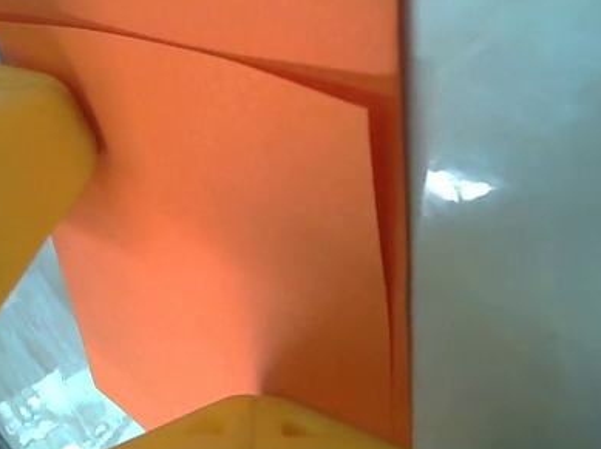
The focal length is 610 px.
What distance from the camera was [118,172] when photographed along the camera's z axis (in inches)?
3.78

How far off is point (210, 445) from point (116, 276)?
4.9 centimetres

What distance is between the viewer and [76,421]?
183 mm

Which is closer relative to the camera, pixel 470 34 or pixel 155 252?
pixel 470 34

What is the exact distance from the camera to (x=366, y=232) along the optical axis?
0.208 feet

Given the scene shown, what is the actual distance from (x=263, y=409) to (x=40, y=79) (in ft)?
0.19

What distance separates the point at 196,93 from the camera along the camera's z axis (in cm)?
7.4

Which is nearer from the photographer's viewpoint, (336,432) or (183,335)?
(336,432)

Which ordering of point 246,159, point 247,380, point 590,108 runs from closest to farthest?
point 590,108, point 246,159, point 247,380

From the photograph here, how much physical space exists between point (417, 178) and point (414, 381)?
0.079ft

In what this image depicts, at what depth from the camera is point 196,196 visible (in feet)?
0.27

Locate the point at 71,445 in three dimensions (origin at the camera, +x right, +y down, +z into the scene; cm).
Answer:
(-7.6, 7.4, 20.0)

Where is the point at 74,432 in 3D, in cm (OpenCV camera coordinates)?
(-7.2, 6.6, 19.0)

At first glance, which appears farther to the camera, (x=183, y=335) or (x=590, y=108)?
(x=183, y=335)

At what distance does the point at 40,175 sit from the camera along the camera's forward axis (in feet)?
0.28

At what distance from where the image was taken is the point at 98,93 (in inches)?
3.56

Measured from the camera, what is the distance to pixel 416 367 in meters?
0.07

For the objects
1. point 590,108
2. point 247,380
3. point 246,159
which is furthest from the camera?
point 247,380

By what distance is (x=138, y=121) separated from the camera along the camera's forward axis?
0.280ft

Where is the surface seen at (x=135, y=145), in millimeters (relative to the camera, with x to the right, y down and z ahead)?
(-25, -12, 89)

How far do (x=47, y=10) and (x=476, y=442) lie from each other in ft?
0.28

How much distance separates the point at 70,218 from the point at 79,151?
3.2 cm
